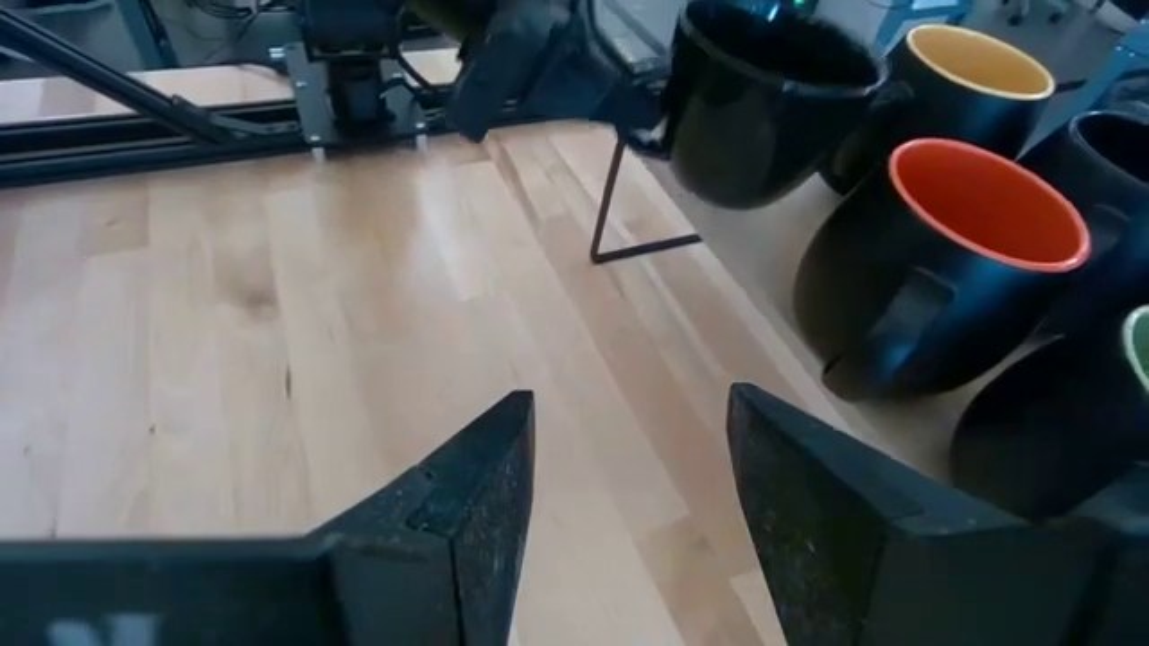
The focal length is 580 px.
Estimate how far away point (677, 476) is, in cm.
42.6
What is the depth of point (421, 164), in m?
0.62
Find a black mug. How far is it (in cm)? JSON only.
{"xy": [947, 250], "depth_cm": 23.5}
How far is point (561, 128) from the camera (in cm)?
69.9
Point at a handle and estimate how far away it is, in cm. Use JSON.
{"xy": [864, 370], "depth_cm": 27.0}
